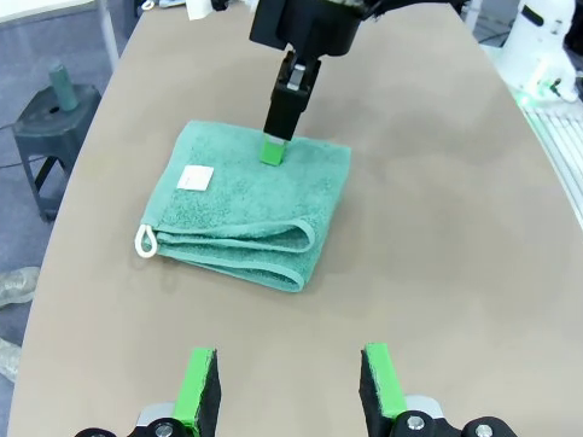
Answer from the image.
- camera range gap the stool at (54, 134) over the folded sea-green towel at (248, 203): 76.2 centimetres.
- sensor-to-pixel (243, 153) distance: 46.9 centimetres.
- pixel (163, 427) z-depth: 9.5 centimetres.
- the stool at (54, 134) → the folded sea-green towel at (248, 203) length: 105.1 centimetres.
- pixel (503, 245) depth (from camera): 42.7 centimetres.
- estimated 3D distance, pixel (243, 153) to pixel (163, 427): 39.3 centimetres.
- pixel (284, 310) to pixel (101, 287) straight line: 17.0 centimetres.
